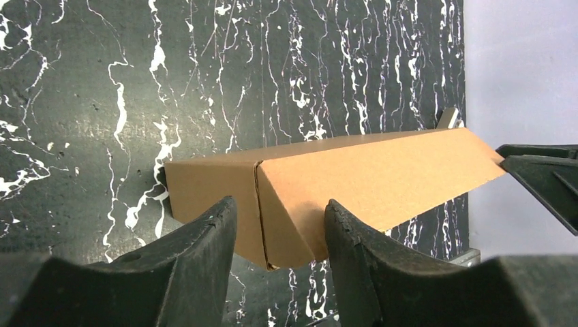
Question: Can you tell me which is farther away, the spot at pixel column 88, row 92 or the spot at pixel column 499, row 223?
Answer: spot at pixel column 499, row 223

Question: how far between the spot at pixel column 450, row 102 and the spot at pixel column 444, row 115
Give it in mm.
Answer: 60

Question: How far would I have to move to get from the spot at pixel column 499, row 223 to the spot at pixel column 367, row 253 in a straight line? Give it in mm.
Answer: 816

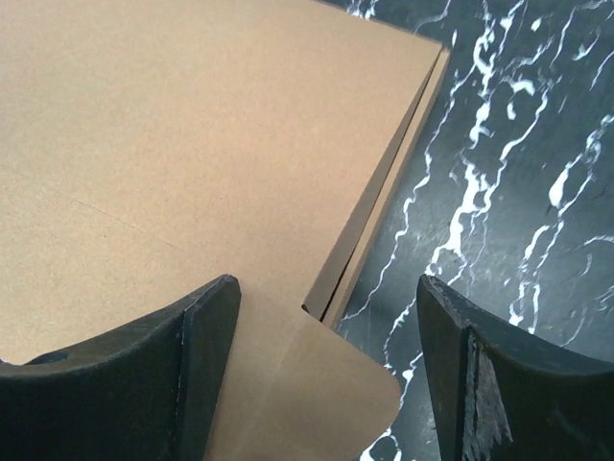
Question: Can you tell me which is farther away, the spot at pixel column 404, row 56 or the spot at pixel column 31, row 296?
Answer: spot at pixel column 404, row 56

Question: how far between the spot at pixel column 404, row 56 and the spot at pixel column 366, row 74
Give it in mm.
Answer: 27

Question: How far would I have to move to get from the spot at pixel column 431, row 256 to the spot at pixel column 228, row 263 in a straight line? Give it in mm.
Answer: 169

